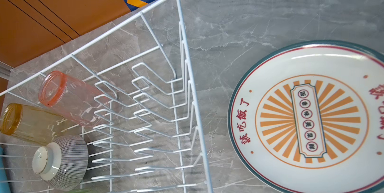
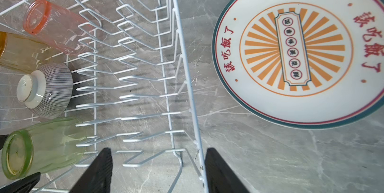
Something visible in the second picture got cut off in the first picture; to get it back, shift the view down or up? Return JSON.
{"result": "down"}
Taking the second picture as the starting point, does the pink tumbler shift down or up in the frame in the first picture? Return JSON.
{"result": "down"}
